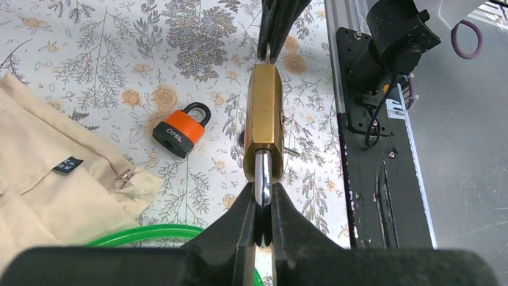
The camera sees the beige cloth bag at a depth of 25 centimetres.
The small padlock appears at a camera distance of 35 centimetres.
The real-world distance between the beige cloth bag at pixel <28, 206> and the small padlock at pixel <178, 131> is approximately 15 centimetres.
To fit around the small padlock, the fingers should spread 4 centimetres.
